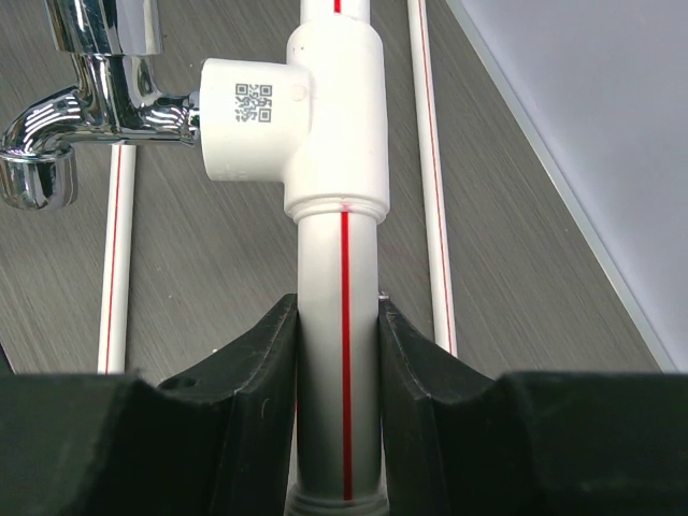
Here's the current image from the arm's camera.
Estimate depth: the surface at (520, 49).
23.4 in.

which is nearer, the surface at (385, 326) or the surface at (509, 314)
The surface at (385, 326).

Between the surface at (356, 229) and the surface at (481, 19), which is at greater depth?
The surface at (481, 19).

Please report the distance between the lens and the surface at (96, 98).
4.6 in.

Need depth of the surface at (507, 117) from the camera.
23.9 in.

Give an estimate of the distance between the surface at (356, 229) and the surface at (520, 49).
23.8 in.

